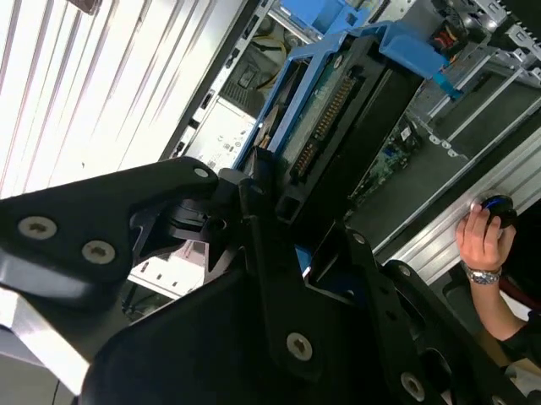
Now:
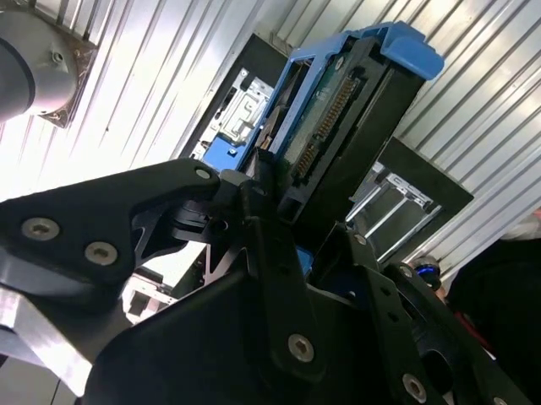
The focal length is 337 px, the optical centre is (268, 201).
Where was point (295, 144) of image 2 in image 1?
moved
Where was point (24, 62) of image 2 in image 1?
out of view
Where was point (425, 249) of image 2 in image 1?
[497, 178]
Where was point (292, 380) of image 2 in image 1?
on the gripper
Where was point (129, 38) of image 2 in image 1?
out of view
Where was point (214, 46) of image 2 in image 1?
out of view
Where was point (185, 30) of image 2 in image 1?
out of view
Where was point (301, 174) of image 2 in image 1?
moved
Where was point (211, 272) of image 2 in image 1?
on the gripper
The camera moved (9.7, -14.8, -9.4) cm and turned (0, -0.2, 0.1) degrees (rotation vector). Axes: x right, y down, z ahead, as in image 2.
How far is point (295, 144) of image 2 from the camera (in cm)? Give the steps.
In image 1: it moved, so can't triangulate
Depth ~ 13.6 cm
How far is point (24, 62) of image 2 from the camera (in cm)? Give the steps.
In image 1: out of view, so can't triangulate
Depth ~ 44.0 cm
